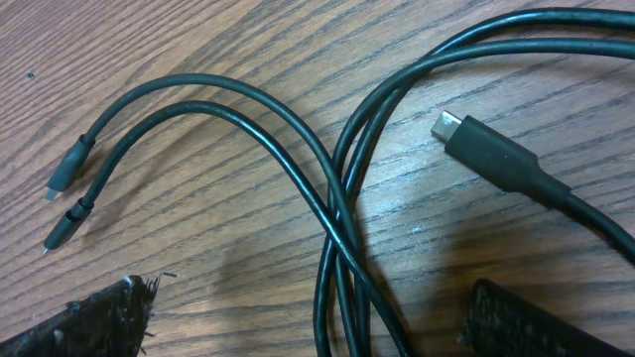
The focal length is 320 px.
The small plug located at (71,163), left or right of the fingertips, and how much?
Answer:
left 4.5 in
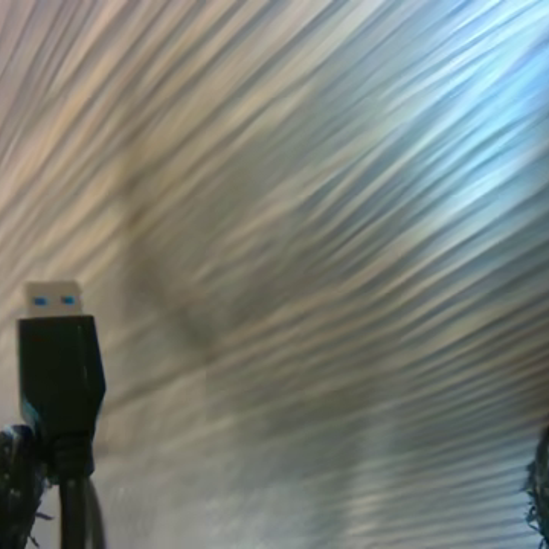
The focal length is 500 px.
The plug located at (61,365), left or right of the fingertips, and how much?
Answer:
left 1.9 in
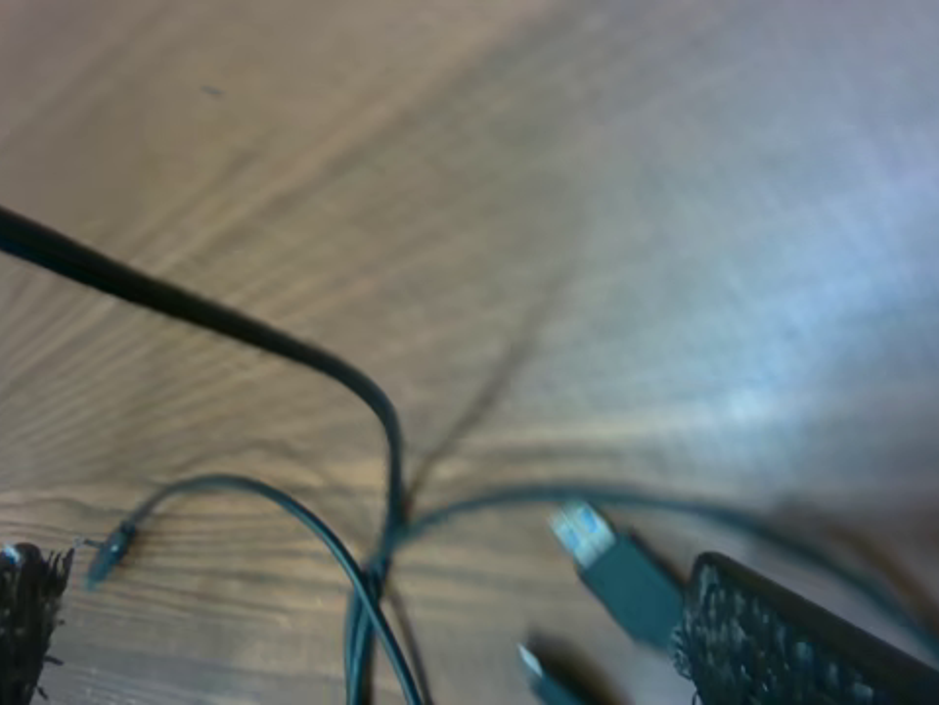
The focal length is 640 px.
The small plug located at (108,555), left or right of the fingertips, and how much?
Answer:
left 4.9 in
